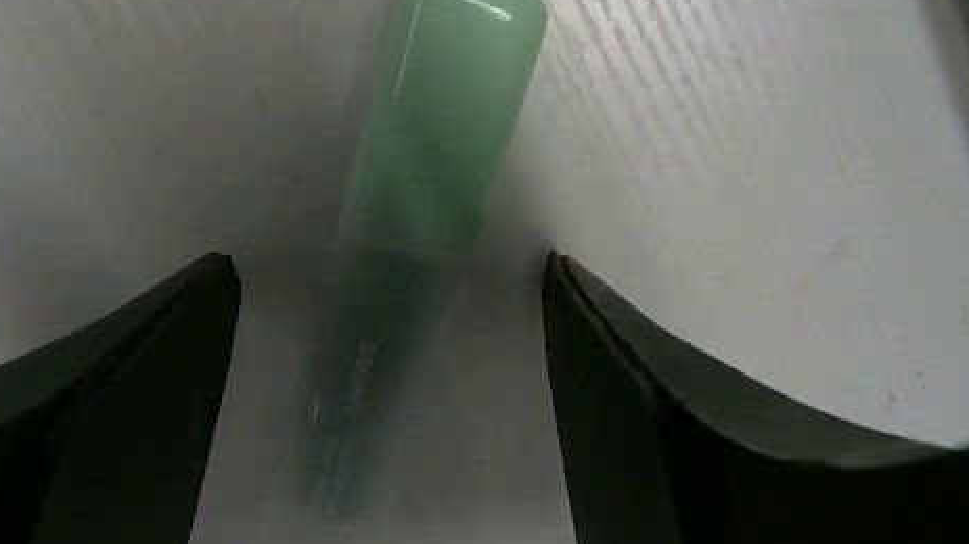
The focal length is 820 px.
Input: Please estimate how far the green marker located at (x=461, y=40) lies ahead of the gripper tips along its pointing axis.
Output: 0.9 in
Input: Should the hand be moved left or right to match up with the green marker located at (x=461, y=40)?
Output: right
